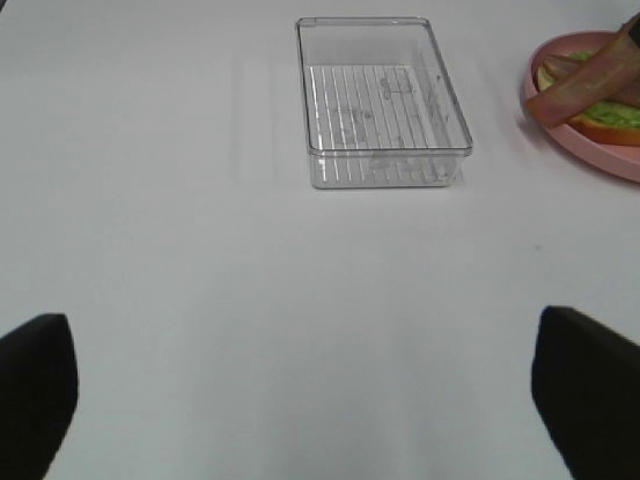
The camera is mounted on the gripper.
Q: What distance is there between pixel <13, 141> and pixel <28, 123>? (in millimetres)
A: 25 mm
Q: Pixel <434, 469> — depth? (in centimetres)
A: 34.8 cm
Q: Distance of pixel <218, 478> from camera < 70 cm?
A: yes
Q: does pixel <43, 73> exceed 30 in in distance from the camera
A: no
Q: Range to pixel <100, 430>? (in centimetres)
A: 34.7 cm
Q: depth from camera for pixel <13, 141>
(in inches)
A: 19.1 in
